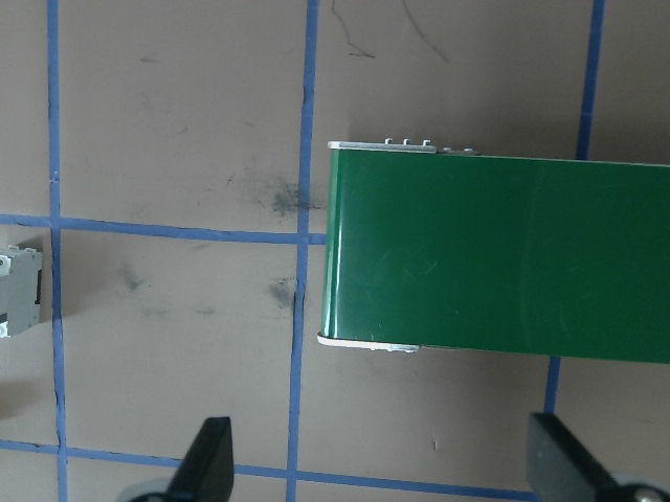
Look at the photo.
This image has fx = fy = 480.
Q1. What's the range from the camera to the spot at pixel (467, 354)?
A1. 45.6 cm

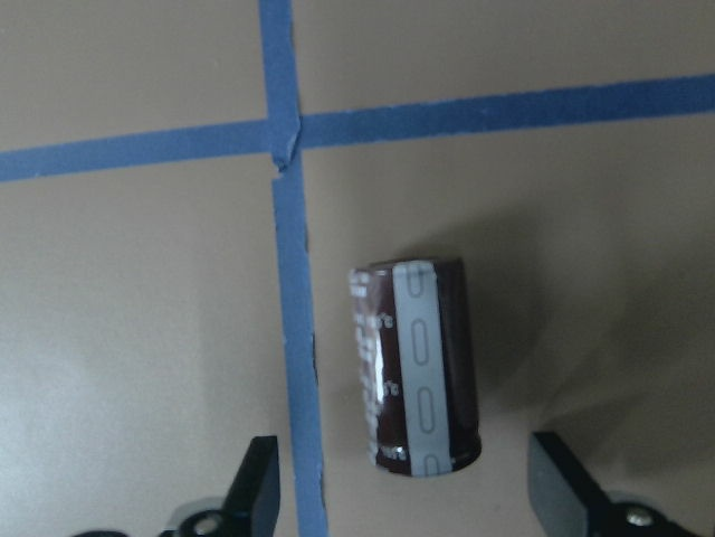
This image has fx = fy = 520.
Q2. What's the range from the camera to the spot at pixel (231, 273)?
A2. 16.1 cm

